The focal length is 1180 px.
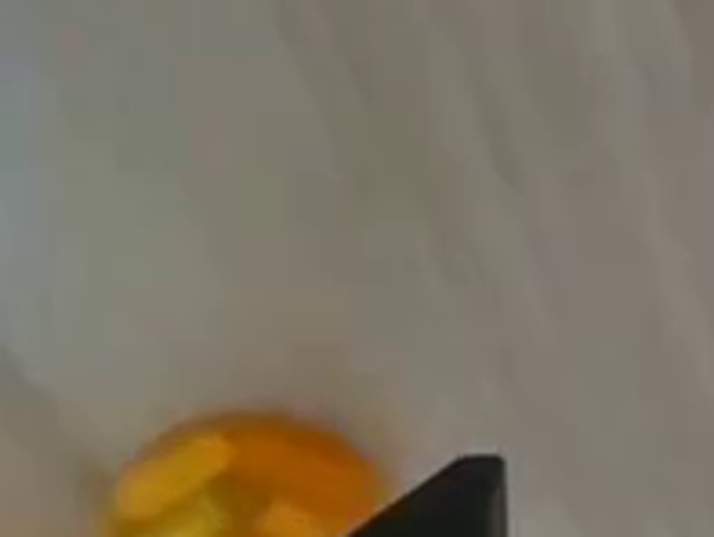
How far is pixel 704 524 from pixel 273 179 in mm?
73

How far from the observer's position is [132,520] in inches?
6.07

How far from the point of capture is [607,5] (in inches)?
4.96

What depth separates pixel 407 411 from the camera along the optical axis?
151 mm

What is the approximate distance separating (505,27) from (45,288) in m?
0.061

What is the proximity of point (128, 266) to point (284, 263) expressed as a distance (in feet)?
0.057

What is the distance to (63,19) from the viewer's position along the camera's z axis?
133 mm

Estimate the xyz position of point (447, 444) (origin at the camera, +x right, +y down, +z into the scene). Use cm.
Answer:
(1.2, 2.2, 15.2)

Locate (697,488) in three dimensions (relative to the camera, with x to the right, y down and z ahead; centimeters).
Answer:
(4.5, 3.0, 15.3)

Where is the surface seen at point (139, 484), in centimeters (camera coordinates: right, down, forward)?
(-2.5, 2.6, 15.2)

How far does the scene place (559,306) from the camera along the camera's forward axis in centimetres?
14.2

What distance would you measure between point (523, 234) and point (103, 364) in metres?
0.052

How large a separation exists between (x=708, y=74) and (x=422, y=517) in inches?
4.29

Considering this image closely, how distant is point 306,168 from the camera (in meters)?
0.138

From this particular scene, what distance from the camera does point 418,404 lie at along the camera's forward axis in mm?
150

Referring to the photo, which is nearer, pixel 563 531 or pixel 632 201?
pixel 632 201

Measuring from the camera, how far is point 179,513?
0.150 metres

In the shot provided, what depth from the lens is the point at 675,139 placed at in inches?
5.18
